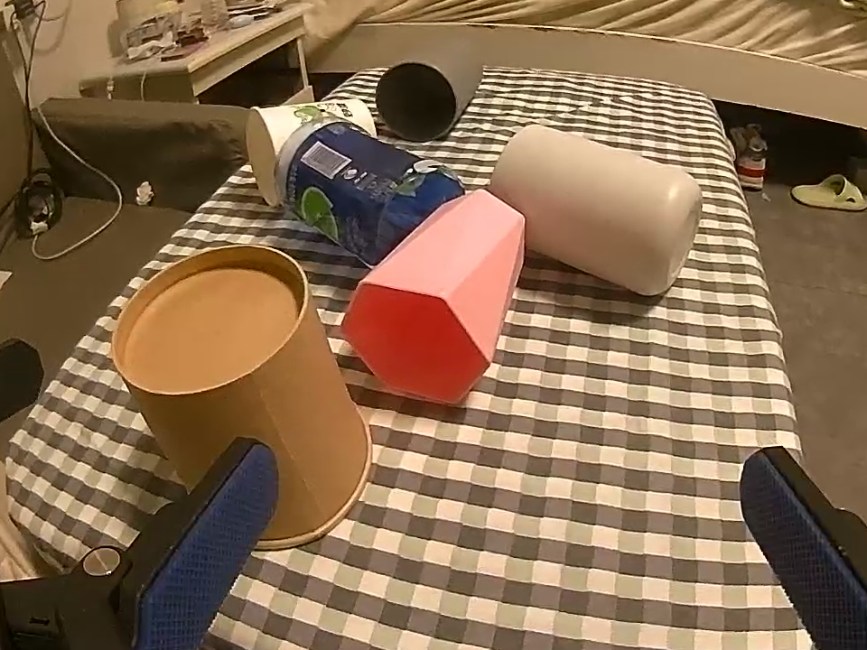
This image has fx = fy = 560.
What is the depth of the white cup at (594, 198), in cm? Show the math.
Physical size ~ 6.7 cm
Endpoints: (572, 267), (612, 147)
Apparent size = sqrt((612 - 572)**2 + (267 - 147)**2) = 126 px
Distance = focal length * physical size / apparent size = 560 * 6.7 / 126 = 29.8 cm
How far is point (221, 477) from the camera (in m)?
0.08
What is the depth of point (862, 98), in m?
1.13
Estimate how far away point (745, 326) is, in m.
0.28
